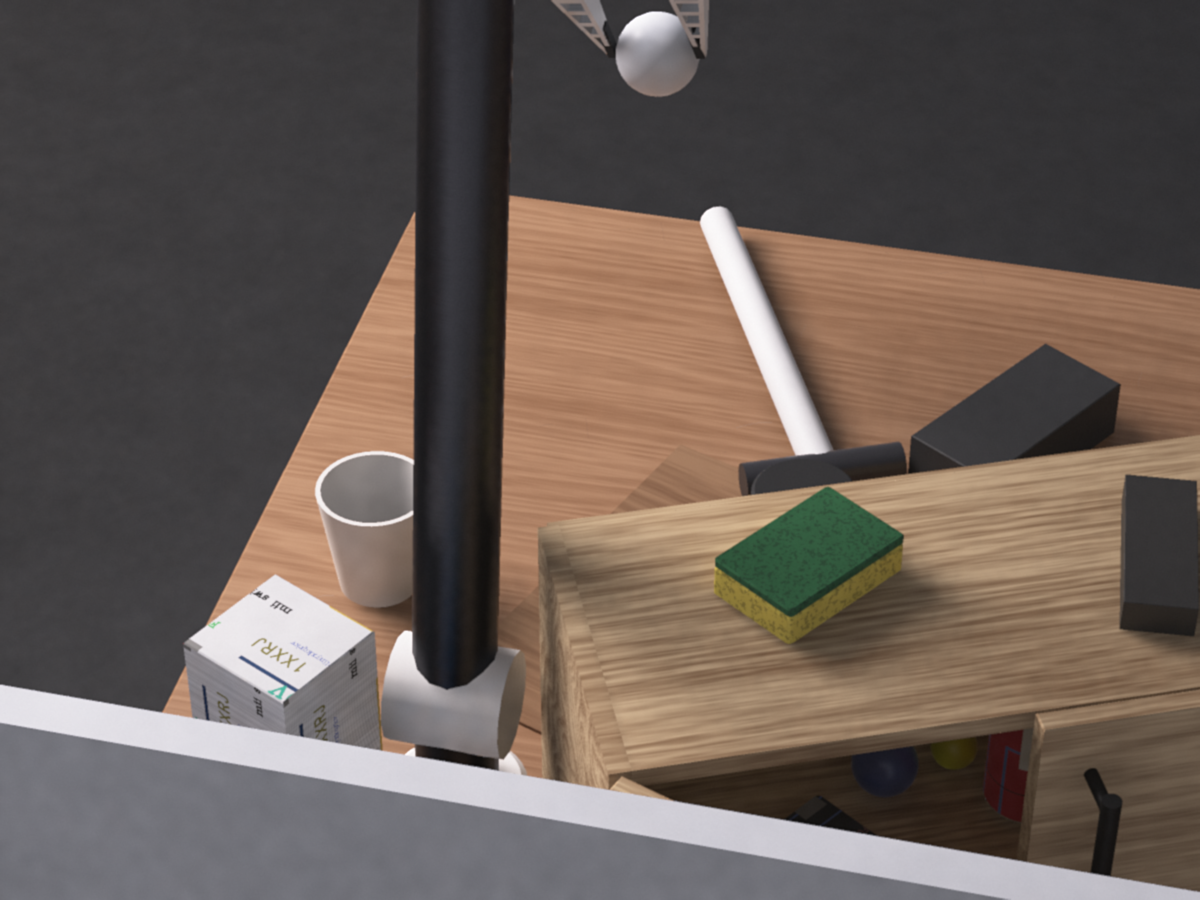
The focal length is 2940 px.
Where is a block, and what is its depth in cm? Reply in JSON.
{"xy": [1159, 555], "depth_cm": 157.9}
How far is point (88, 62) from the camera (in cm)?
376.7
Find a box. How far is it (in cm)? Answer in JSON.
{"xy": [1022, 416], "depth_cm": 197.8}
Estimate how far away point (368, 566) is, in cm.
186.7
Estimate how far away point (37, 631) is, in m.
2.942
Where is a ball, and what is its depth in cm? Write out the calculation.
Pixel: (886, 770)
Edges: (855, 778), (917, 768)
Apparent span = √((917 - 855)² + (778 - 768)²) = 63 px
True span ≈ 3.6 cm
Depth = focal length × true span / apparent span = 2940 × 3.6 / 63 = 168.0 cm
